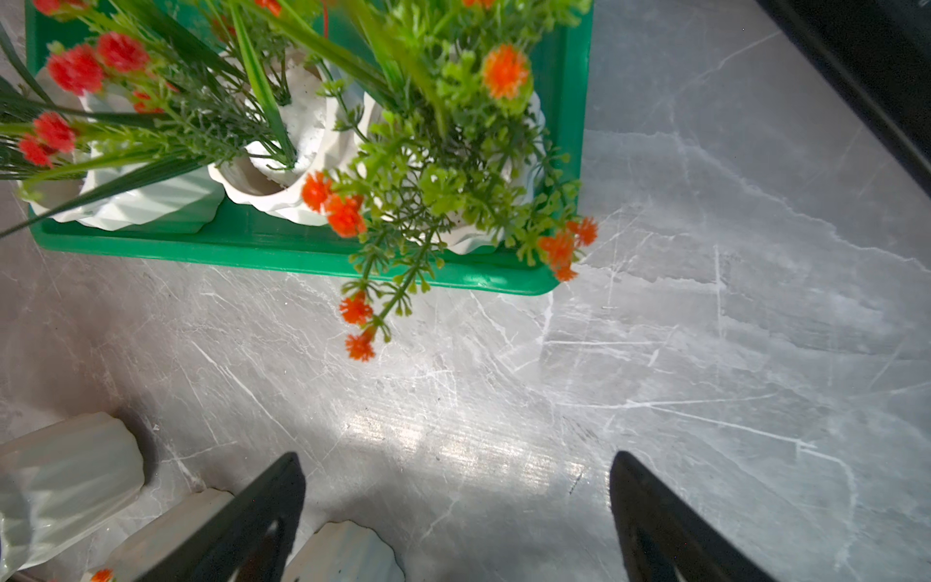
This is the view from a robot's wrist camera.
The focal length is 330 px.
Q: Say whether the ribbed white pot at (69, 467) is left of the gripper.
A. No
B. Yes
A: B.
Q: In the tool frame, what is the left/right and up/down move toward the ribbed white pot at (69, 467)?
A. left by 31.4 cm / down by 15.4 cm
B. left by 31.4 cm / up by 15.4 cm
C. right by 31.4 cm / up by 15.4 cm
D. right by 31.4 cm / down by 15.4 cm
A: A.
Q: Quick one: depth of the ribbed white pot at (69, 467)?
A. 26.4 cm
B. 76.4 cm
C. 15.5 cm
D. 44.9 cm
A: A.
